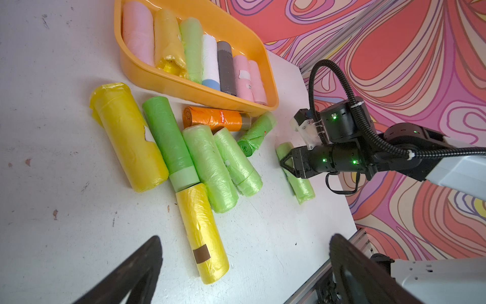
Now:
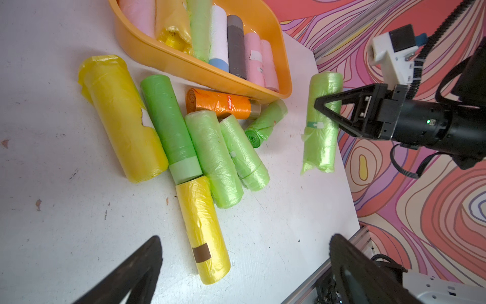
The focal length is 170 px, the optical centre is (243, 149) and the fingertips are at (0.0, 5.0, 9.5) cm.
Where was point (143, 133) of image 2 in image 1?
[146, 147]
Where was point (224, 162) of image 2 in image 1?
[219, 169]
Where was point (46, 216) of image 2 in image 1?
[62, 224]
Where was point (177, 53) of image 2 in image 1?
[174, 77]
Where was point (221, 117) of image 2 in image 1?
[214, 130]
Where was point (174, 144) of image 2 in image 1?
[173, 156]
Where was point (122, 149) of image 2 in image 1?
[128, 162]
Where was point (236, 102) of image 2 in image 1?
[227, 116]
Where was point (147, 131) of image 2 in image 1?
[149, 145]
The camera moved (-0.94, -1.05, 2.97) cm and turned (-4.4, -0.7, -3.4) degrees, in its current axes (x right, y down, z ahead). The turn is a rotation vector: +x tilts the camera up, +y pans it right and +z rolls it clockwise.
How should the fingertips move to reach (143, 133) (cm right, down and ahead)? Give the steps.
Match in image 1: (146, 147)
Lens distortion: small
Without the rotation = (146, 147) rotated by (4.4, 0.7, 3.4) degrees = (149, 128)
Parallax in x = 149 - 143 = 6 px, too small to triangulate
Depth ≈ 20.5 cm
Right of the camera = (x - centre x) · depth / focal length = (143 - 243) · 20.5 / 170 = -12.1 cm
Down from the camera = (y - centre y) · depth / focal length = (133 - 149) · 20.5 / 170 = -1.9 cm
Offset = (right, down, depth) - fingertips = (-12.1, -1.9, 20.5) - (0.0, 5.0, 9.5) = (-12.1, -6.9, 11.0) cm
Between the fingers? no
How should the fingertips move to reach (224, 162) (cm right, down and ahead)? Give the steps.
Match in image 1: (219, 169)
Lens distortion: small
Without the rotation = (219, 169) rotated by (4.4, 0.7, 3.4) degrees = (220, 154)
Parallax in y = 154 - 162 = -8 px, too small to triangulate
Depth ≈ 26.1 cm
Right of the camera ≈ -3.0 cm
Down from the camera ≈ 1.8 cm
Offset = (right, down, depth) - fingertips = (-3.0, 1.8, 26.1) - (0.0, 5.0, 9.5) = (-3.0, -3.2, 16.6) cm
Between the fingers? no
